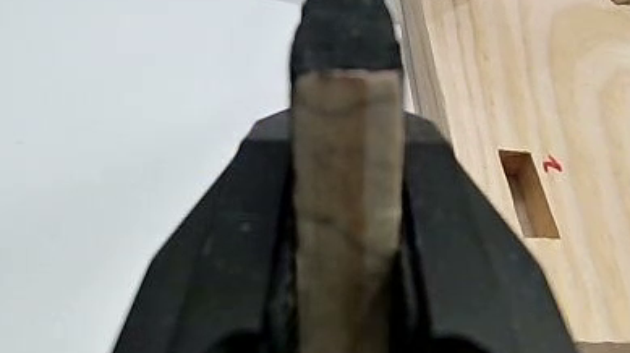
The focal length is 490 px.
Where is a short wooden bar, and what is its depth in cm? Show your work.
Pixel: (347, 256)
Endpoints: (295, 235), (399, 235)
Size in pixels = 399 - 295 = 104 px
Actual size ≈ 1.3 cm
Distance from the camera = focal length * actual size / size in pixels = 490 * 1.3 / 104 = 6.1 cm
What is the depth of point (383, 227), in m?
0.060
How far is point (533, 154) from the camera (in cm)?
19.6
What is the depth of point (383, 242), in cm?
6.1
